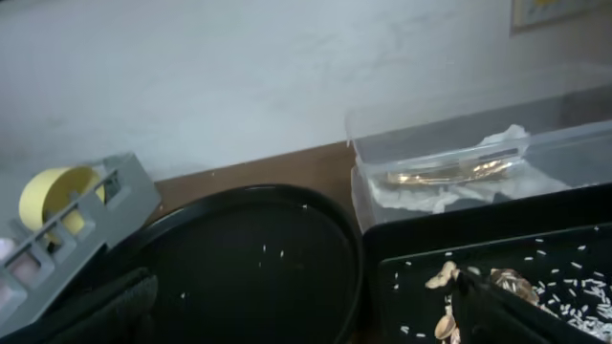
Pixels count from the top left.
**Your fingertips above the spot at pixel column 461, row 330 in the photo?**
yes

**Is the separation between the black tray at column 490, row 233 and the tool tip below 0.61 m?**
yes

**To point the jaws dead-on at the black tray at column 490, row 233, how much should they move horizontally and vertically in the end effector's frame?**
right 0.186 m, down 0.115 m

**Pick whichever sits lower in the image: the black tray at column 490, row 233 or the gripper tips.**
the gripper tips

